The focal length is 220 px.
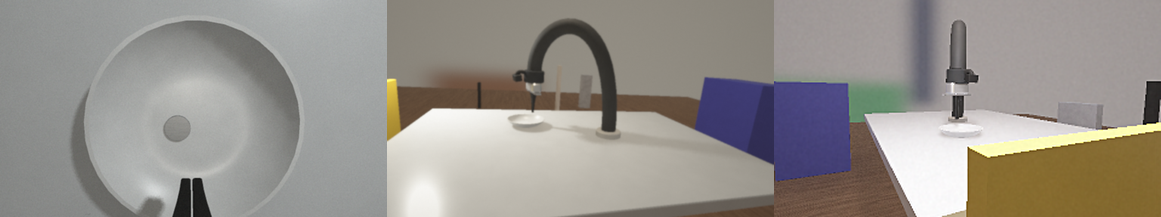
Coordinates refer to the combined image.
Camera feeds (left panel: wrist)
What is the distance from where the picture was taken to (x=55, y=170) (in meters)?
0.172

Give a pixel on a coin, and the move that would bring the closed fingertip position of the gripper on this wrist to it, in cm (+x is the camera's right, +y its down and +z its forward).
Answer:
(177, 127), offset (-1.1, -2.7, 3.9)

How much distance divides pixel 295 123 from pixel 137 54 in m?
0.112

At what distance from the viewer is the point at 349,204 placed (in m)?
0.182

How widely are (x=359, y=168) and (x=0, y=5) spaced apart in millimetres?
291

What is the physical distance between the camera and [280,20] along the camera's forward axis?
159mm

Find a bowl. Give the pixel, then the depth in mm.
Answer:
(219,107), 163 mm

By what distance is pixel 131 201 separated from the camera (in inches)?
5.93

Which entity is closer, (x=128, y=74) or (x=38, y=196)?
(x=128, y=74)

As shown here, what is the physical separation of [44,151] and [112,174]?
63mm

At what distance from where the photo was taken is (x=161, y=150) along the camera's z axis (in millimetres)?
167

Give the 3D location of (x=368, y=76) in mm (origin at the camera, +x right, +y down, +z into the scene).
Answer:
(130, -24, 167)

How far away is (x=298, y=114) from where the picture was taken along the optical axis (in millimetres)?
143

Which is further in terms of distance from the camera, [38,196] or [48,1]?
[38,196]

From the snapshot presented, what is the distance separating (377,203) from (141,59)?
217 mm

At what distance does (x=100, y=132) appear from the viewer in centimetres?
14.8

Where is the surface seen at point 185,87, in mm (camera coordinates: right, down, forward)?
(-5, -15, 161)

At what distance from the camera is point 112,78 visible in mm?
143
